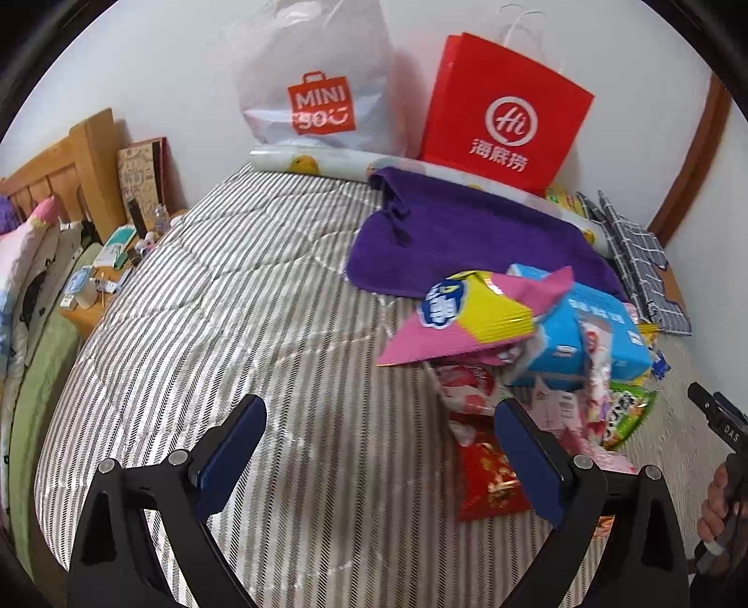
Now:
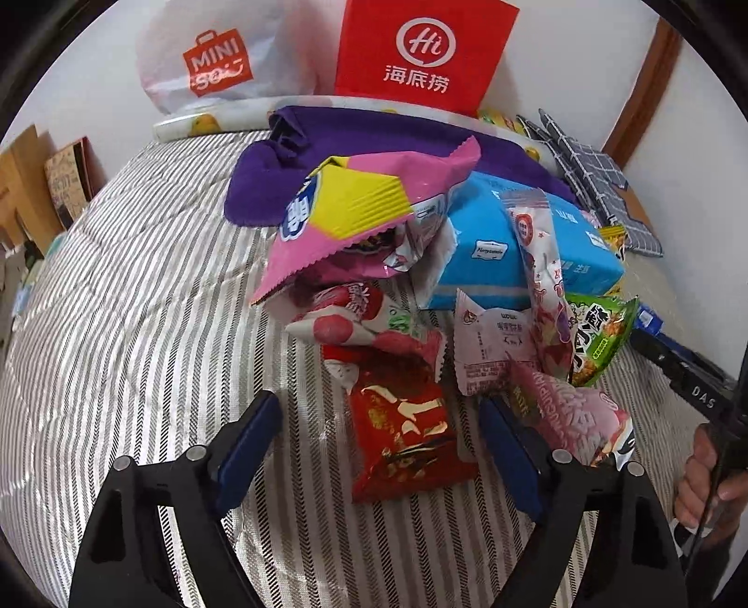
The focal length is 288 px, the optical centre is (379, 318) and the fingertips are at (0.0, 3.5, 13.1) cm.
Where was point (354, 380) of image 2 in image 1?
[472, 437]
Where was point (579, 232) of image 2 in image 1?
[623, 331]
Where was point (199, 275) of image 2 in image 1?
[329, 329]
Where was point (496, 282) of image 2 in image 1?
[562, 371]
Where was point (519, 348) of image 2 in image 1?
[571, 420]
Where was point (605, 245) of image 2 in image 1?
[641, 341]
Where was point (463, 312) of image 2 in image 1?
[537, 391]
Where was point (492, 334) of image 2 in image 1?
[554, 409]
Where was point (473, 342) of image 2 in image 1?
[541, 414]
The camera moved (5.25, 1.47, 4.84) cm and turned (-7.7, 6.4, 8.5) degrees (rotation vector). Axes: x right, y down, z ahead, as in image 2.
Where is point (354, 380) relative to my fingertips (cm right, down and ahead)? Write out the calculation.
Same point in image 1: (472, 437)
Lens distortion: too large to triangulate
Depth by eye ≈ 11.1 cm
Right of the camera = (x - centre x) · depth / focal length = (354 - 379) · 11.1 / 288 = -1.0 cm
Down from the camera = (y - centre y) · depth / focal length = (380 - 318) · 11.1 / 288 = 2.4 cm
Offset = (right, down, depth) - fingertips = (-1.0, 2.4, 11.1) - (0.0, 3.5, 13.1) = (-1.0, -1.1, -2.0) cm
Between the fingers? maybe
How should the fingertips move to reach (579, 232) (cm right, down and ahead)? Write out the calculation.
Same point in image 1: (623, 331)
Lens distortion: too large to triangulate
Depth by eye ≈ 15.7 cm
Right of the camera ≈ 13.8 cm
Down from the camera ≈ -6.0 cm
Offset = (right, down, depth) - fingertips = (13.8, -6.0, 15.7) - (0.0, 3.5, 13.1) = (13.8, -9.5, 2.6) cm
Between the fingers? no
